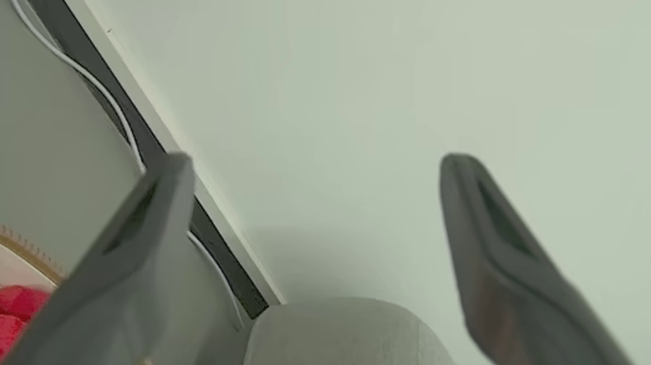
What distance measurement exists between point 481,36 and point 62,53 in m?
0.441

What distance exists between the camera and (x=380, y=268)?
84.8cm

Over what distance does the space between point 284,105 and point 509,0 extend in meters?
0.258

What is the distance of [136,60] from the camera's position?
674 mm

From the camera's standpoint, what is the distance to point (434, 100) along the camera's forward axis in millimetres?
669

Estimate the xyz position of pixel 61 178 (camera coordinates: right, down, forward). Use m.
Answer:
(-0.270, -0.004, 0.627)

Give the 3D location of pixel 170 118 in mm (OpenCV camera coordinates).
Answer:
(-182, -75, 723)

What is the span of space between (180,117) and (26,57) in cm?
18.1

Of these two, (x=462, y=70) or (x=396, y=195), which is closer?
(x=462, y=70)

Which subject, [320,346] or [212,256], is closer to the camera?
[320,346]

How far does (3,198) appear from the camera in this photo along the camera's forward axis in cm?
55.6

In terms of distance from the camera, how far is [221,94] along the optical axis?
694 mm

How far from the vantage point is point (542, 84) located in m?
0.642

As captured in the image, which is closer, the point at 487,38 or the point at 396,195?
the point at 487,38

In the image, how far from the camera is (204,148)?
2.438 feet

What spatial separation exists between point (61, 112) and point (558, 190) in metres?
0.557

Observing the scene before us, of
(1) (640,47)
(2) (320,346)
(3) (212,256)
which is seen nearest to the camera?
(1) (640,47)

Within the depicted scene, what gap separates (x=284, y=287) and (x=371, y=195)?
0.702 ft

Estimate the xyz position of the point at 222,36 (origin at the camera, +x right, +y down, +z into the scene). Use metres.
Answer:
(-0.108, -0.154, 0.645)

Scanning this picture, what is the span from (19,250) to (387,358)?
1.295 feet

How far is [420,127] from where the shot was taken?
693 mm

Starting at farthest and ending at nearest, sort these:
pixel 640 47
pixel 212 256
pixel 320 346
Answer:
pixel 212 256, pixel 320 346, pixel 640 47

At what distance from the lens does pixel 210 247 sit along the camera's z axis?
83.4cm
